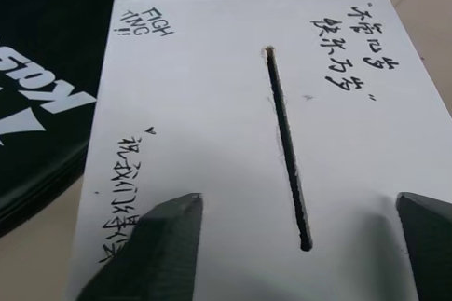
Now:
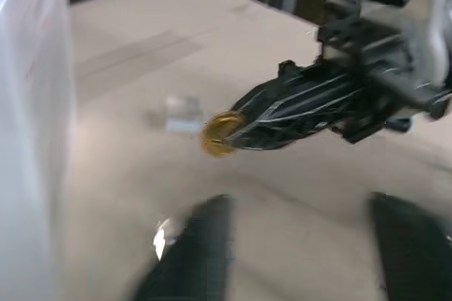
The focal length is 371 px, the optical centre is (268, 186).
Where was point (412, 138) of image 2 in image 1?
out of view
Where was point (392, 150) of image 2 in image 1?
out of view
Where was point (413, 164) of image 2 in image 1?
out of view
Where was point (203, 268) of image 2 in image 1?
on the gripper
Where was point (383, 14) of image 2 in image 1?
out of view
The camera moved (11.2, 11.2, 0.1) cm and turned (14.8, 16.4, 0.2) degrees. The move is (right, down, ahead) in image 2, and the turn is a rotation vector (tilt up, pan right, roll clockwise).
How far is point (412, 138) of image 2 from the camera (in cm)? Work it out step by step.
Same point in image 1: out of view, so can't triangulate
Depth by eye ≈ 41.4 cm
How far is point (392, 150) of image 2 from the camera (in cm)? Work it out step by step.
Same point in image 1: out of view, so can't triangulate
Depth by eye ≈ 38.3 cm
